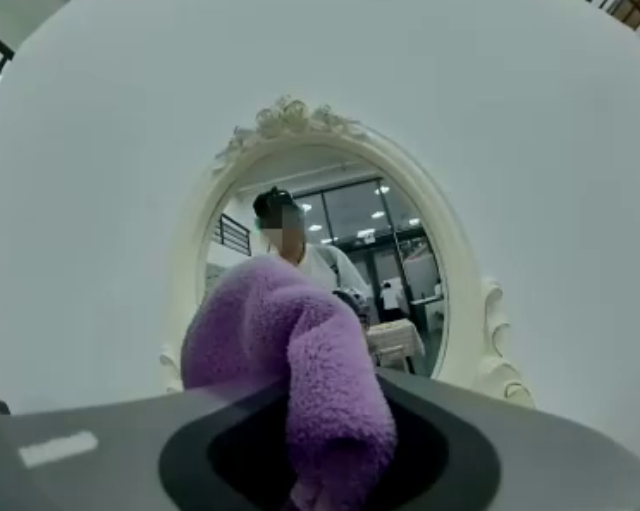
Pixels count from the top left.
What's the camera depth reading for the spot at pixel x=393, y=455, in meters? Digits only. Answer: 0.067
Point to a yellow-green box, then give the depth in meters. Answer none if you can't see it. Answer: none
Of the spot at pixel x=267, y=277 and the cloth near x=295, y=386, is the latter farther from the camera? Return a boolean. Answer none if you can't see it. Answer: False
